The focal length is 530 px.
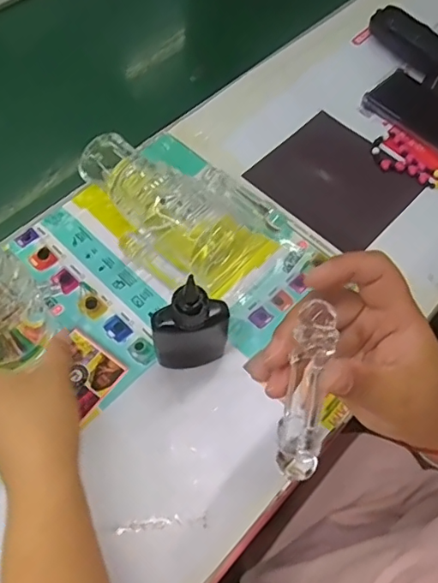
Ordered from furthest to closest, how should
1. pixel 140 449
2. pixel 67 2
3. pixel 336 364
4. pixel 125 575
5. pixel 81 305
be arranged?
pixel 67 2 → pixel 81 305 → pixel 140 449 → pixel 125 575 → pixel 336 364

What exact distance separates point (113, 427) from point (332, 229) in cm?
28.0

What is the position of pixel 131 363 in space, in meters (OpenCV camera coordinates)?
(-0.074, 0.061, 0.448)

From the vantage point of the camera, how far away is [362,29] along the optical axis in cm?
65.0

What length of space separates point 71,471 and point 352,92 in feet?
1.671

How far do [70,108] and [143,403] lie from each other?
0.600m

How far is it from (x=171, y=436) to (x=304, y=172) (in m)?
0.305

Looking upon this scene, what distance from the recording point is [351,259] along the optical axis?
26.3cm

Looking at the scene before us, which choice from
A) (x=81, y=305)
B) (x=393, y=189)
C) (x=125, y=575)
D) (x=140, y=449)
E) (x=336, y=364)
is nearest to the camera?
(x=336, y=364)

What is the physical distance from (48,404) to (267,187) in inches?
12.26

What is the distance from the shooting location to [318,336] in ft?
0.834

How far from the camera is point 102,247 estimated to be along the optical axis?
0.496m

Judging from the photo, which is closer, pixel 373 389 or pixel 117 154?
pixel 373 389

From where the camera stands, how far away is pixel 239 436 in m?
0.423

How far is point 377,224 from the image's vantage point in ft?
1.741

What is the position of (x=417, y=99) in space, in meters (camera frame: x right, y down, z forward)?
(0.236, -0.228, 0.619)

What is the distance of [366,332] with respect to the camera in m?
0.293

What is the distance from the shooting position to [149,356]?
1.476ft

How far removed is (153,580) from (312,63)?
1.784 feet

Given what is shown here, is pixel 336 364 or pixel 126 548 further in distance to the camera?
pixel 126 548

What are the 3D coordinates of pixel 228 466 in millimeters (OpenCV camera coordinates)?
(7, 135, 412)

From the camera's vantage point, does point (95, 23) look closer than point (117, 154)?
No

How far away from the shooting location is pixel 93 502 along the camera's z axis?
1.297 ft
